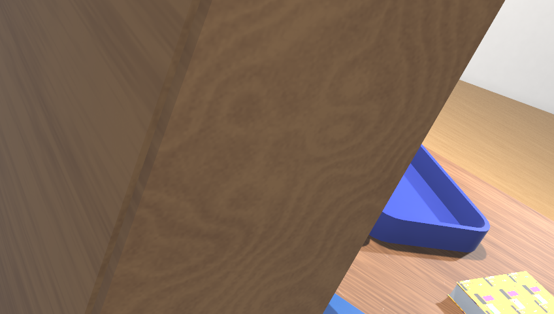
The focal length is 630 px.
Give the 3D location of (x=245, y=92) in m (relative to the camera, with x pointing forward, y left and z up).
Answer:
(0.265, 0.013, 0.027)

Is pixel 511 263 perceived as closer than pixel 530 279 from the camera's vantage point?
No

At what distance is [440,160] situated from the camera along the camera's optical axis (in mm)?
1080

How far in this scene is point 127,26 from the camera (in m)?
0.280

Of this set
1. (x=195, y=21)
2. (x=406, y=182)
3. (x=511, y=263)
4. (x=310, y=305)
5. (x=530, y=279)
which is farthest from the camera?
(x=406, y=182)

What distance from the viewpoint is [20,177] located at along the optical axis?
401mm

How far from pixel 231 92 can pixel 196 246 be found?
0.289 ft

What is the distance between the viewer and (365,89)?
0.992ft

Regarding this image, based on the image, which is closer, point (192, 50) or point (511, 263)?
point (192, 50)

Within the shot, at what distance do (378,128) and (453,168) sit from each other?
787mm

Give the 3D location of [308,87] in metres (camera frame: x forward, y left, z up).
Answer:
(0.282, -0.014, 0.031)

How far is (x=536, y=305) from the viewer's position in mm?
744

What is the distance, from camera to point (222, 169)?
0.938ft

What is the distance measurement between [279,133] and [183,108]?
0.054 m

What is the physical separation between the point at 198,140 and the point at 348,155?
9.2cm

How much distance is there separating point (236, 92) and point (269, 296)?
153 millimetres

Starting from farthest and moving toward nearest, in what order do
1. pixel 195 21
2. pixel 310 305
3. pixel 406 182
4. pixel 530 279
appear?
pixel 406 182 > pixel 530 279 > pixel 310 305 > pixel 195 21

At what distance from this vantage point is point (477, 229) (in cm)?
81.7

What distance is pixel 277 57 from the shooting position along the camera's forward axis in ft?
0.861

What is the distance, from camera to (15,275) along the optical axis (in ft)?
1.324

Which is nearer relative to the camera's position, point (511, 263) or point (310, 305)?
point (310, 305)

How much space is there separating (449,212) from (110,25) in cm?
71.1

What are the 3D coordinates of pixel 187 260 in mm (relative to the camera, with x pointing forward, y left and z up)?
(312, 45, -51)
